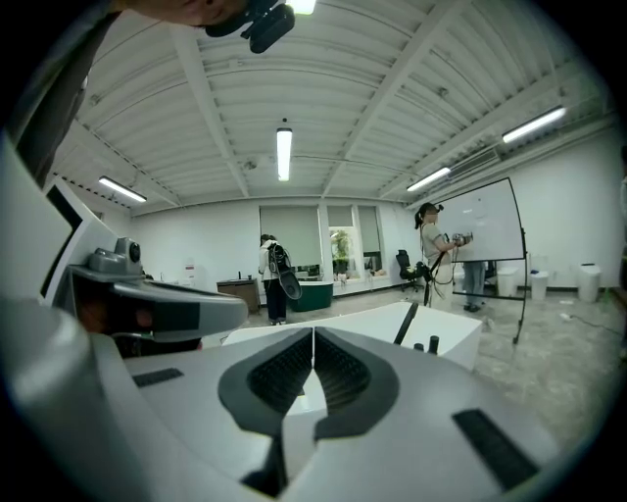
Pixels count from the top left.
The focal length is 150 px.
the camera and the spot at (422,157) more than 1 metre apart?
yep
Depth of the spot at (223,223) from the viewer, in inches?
127.5 inches
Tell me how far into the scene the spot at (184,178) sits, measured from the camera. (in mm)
2240 millimetres
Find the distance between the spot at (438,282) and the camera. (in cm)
127.9 centimetres
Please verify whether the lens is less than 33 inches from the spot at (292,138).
nope
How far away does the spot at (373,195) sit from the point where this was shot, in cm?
386.0 centimetres
